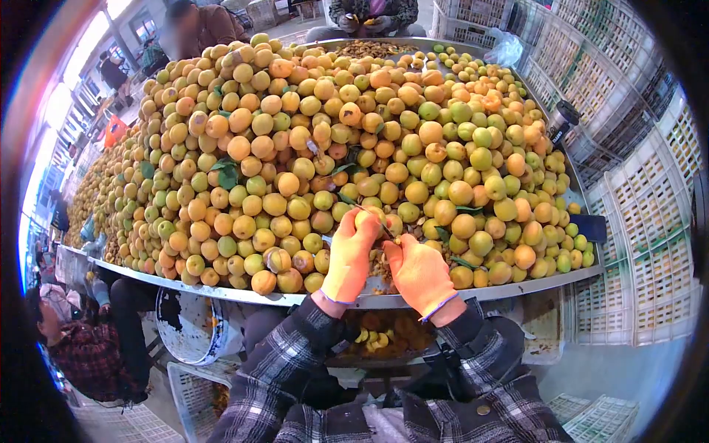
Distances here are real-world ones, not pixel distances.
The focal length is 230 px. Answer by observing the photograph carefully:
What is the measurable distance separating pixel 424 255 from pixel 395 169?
8.96 inches

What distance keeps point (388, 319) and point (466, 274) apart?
245 mm

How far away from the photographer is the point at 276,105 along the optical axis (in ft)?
1.259

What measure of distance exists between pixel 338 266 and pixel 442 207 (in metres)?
0.235

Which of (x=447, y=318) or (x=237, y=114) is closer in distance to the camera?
(x=447, y=318)

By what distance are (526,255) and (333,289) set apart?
0.384 metres

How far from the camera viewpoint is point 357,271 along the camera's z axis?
304 millimetres

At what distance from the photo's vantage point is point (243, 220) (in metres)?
0.405

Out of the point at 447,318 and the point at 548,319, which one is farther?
the point at 548,319

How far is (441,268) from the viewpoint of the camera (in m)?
0.317

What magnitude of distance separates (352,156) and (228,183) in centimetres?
28.1

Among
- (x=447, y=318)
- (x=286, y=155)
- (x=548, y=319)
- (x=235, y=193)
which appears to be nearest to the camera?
(x=447, y=318)

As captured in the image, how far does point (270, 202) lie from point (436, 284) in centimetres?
33.6

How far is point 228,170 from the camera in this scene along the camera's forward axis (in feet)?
1.335

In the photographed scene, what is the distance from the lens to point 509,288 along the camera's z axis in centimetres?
37.8

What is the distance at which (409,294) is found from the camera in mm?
303

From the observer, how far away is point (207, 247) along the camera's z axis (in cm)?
39.7

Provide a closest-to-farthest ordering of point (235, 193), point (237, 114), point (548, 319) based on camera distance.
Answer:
point (237, 114), point (235, 193), point (548, 319)

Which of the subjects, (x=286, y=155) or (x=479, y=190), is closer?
(x=479, y=190)

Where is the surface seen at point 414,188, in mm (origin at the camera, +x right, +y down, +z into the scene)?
(106, -80, 462)

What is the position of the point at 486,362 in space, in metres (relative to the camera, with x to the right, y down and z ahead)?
(0.183, 0.202, 0.257)

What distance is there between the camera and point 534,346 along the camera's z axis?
1.996 ft

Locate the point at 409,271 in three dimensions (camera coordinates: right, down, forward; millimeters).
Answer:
(61, 62, 303)
